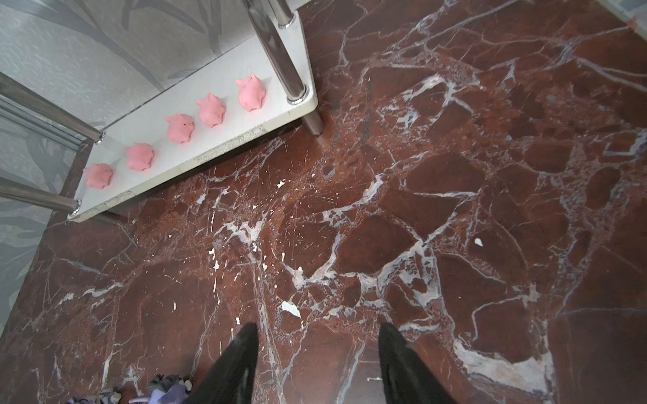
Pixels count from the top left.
the spot at (91, 180) depth (from camera) ... 38.3 cm.
the spot at (568, 246) depth (from camera) ... 18.7 cm.
the spot at (443, 302) depth (from camera) ... 20.7 cm.
